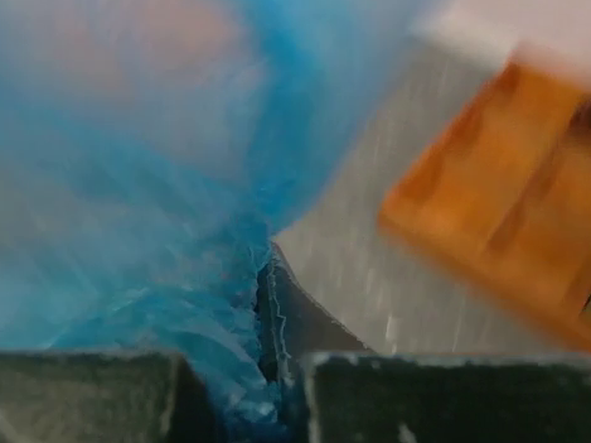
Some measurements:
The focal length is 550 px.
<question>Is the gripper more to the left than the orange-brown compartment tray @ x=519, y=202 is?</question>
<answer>yes</answer>
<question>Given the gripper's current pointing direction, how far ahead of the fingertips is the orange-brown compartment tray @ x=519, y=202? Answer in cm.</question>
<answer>21.6</answer>
